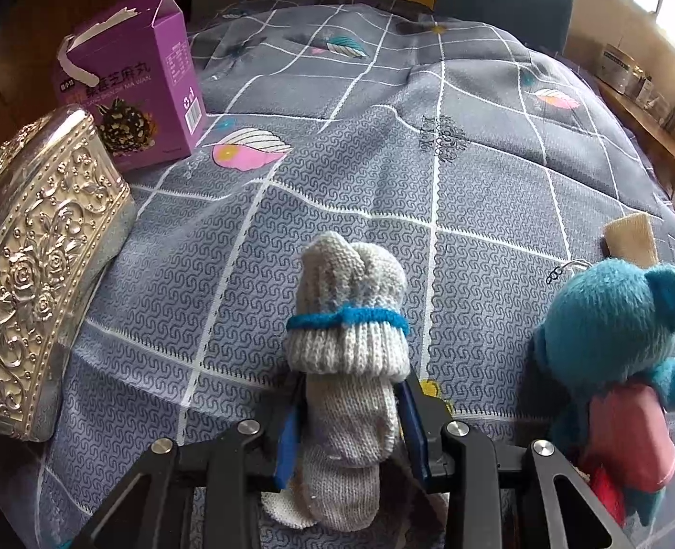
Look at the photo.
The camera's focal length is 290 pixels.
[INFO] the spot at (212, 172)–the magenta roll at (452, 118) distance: Not in frame
[INFO] the spot at (566, 198) depth estimate: 18.8 cm
[INFO] depth of the spot at (167, 323): 13.3 cm
